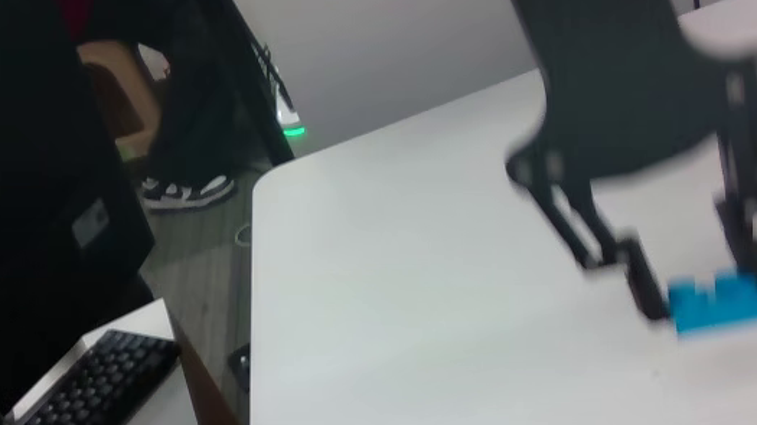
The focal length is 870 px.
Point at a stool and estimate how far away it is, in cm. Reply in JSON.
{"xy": [124, 94], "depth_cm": 235.8}
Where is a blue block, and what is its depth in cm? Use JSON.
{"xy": [738, 300], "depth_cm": 41.2}
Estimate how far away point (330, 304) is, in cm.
58.8
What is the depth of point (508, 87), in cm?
71.5
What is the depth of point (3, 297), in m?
0.779
